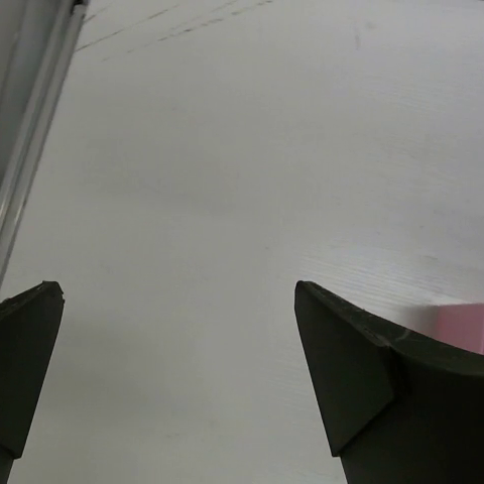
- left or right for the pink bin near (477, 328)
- Right
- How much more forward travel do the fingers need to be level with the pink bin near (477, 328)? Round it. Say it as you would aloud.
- Five centimetres
